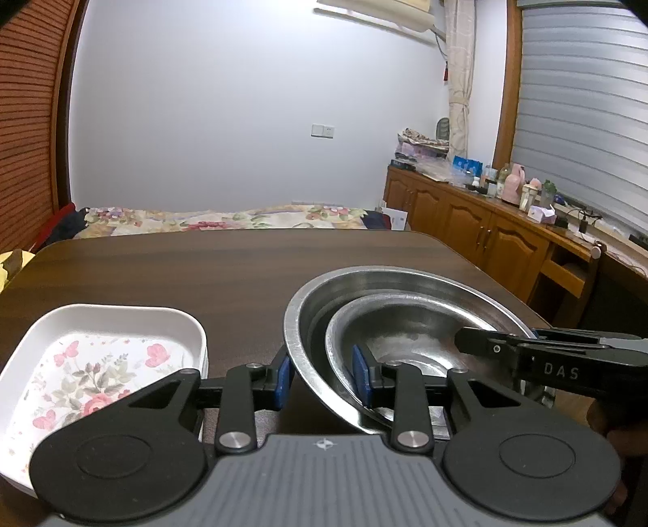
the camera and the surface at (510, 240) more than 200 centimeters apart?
No
